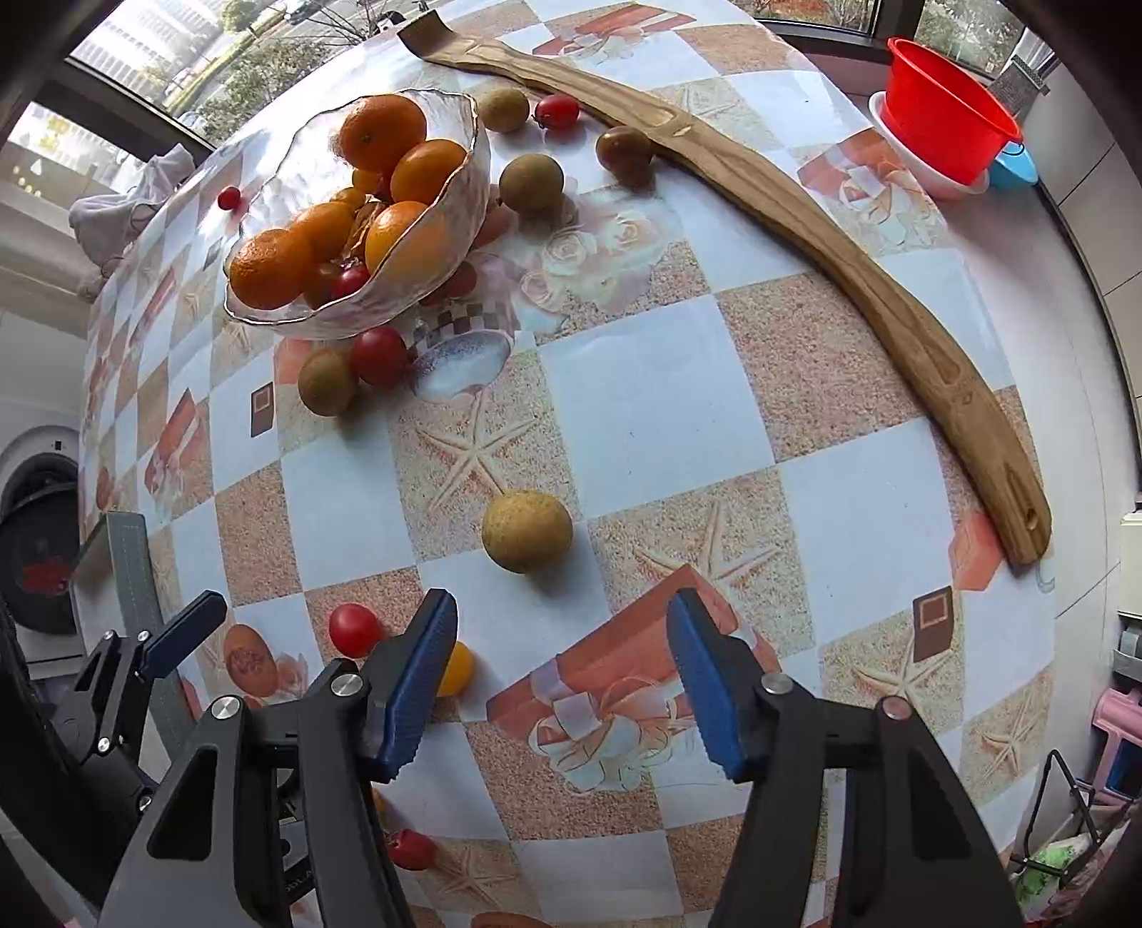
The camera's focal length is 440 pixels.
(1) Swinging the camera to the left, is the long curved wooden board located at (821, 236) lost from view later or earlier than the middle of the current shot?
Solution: Earlier
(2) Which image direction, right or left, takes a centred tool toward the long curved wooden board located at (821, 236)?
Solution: Right
